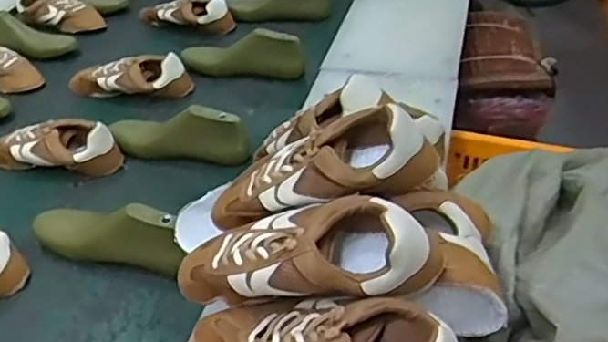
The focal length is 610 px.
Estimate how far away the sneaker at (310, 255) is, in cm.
53.9
